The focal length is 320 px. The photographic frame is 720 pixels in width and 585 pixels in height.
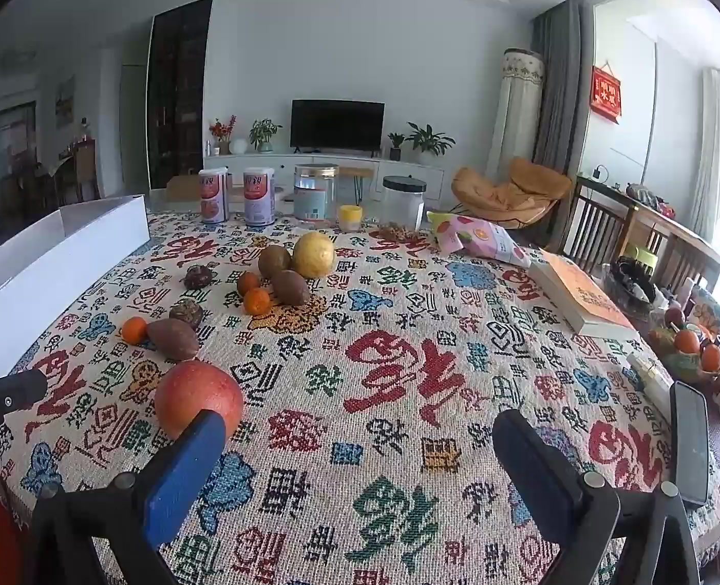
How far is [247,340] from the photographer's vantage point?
31.9 centimetres

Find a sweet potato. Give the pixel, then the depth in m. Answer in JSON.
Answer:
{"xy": [173, 338], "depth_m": 0.263}

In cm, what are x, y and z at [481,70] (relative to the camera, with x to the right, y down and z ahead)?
(112.1, -210.3, 226.8)

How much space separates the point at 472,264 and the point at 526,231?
217.4cm

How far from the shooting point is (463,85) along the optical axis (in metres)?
2.373

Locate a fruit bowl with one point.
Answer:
(692, 347)

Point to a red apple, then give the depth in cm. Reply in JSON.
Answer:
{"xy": [199, 397], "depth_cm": 18.1}

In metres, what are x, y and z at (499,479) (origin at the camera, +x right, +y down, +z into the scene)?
(0.111, 0.144, 0.199)

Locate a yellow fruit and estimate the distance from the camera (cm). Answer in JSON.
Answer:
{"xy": [314, 255], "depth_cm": 41.2}

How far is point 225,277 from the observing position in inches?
17.08

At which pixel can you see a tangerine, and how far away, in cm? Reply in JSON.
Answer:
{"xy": [134, 329], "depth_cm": 28.5}

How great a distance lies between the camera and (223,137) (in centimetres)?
275.8

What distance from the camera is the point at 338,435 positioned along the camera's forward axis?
23.2 centimetres

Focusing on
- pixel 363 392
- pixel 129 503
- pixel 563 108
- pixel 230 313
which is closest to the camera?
pixel 129 503

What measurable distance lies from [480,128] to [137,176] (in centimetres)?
422.2

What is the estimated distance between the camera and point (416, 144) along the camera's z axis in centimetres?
263.0

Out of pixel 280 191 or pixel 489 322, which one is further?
pixel 280 191

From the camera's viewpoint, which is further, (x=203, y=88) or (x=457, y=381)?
(x=203, y=88)

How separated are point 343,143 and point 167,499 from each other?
10.041ft

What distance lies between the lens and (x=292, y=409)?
0.249 meters

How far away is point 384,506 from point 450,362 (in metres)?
0.175

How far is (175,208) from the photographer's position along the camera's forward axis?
250.2 cm

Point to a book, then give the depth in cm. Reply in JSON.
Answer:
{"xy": [584, 296], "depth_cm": 42.1}
